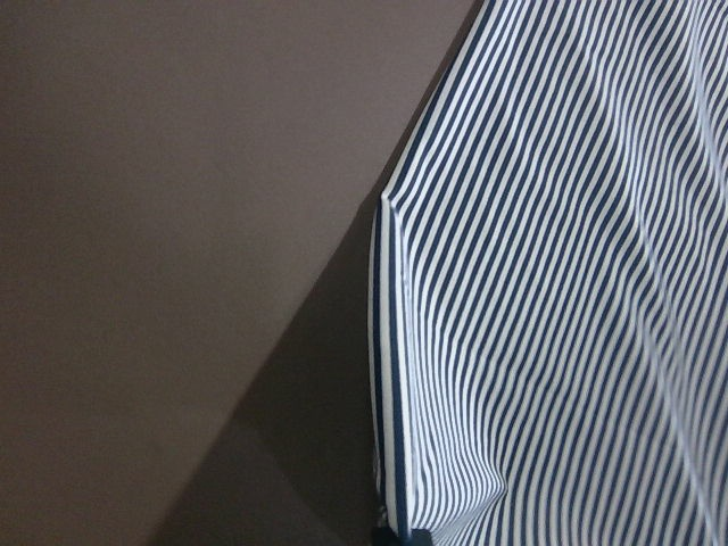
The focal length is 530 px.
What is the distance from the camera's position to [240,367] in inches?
7.88

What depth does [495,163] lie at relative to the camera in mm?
247

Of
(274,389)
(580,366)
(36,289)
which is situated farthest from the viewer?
(580,366)

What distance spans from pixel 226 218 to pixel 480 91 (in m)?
0.134

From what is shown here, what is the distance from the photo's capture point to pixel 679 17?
11.50 inches

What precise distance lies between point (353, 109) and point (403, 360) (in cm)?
10.8

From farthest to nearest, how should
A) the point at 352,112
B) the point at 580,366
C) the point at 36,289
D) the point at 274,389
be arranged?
the point at 580,366
the point at 352,112
the point at 274,389
the point at 36,289

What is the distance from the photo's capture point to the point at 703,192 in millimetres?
286

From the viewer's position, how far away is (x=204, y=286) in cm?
19.8

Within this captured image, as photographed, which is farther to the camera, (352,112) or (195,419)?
(352,112)

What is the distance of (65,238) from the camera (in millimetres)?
182

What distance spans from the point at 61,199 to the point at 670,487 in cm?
29.7

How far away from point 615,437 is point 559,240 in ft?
0.324

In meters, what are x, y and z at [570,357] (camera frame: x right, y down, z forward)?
(0.098, 0.039, 0.252)

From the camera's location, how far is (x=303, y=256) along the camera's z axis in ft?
0.697

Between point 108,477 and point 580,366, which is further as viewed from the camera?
point 580,366

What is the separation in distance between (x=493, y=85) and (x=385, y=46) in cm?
5.6

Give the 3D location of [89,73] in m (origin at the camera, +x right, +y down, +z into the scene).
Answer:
(-0.098, -0.073, 0.189)

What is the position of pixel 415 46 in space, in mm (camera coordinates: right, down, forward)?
(23, -104, 240)

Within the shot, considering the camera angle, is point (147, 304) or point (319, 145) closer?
point (147, 304)

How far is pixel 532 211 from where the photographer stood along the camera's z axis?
0.252 metres

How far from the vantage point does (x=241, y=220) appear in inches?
8.06

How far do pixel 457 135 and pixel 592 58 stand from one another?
92mm
